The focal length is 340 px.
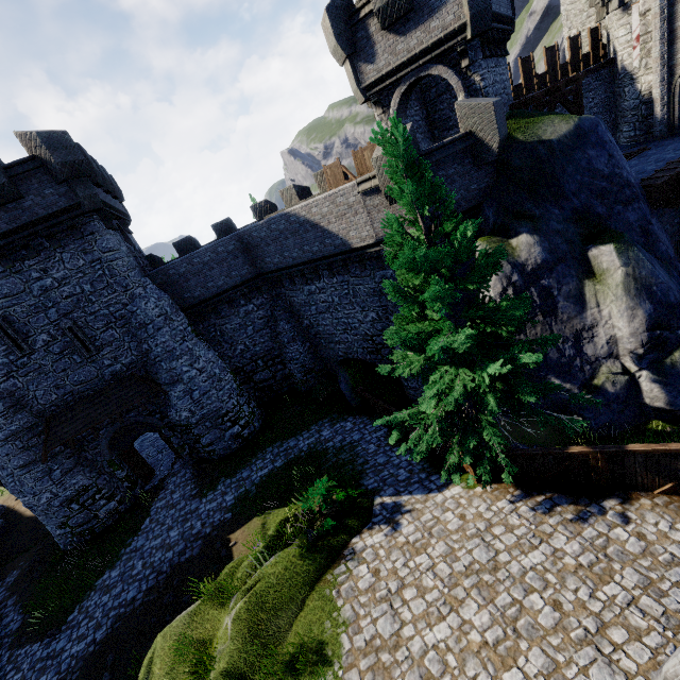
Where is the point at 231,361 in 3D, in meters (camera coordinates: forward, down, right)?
(22.27, 1.43, -7.13)

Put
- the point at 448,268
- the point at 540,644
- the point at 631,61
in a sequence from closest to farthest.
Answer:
the point at 540,644 → the point at 448,268 → the point at 631,61

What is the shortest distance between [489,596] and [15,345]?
68.1 feet

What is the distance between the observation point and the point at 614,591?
7.01 meters

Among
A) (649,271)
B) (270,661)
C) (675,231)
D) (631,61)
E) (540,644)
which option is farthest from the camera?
(631,61)

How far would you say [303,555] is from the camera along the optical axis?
30.7 ft

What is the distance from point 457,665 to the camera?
6555 millimetres

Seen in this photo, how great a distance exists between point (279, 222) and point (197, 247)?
8919mm

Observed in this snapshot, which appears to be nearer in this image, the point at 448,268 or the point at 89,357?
the point at 448,268

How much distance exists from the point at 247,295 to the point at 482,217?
1363 centimetres

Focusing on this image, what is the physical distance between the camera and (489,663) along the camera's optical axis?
21.1 feet

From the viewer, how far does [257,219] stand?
23.1 meters

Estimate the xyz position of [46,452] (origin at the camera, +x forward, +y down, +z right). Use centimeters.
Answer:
(1645, 542, -1422)

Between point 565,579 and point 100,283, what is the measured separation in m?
20.5

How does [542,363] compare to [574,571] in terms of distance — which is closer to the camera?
[574,571]

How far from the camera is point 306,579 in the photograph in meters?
8.87

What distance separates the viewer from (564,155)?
13008 millimetres

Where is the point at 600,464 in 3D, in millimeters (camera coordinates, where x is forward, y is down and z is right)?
(8852, 3250, 6791)

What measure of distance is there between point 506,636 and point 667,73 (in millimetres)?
27321

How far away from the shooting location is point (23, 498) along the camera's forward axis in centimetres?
1669

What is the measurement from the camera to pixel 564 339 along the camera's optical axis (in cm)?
1238

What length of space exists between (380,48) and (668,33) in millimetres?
16051

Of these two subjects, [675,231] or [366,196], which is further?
[675,231]
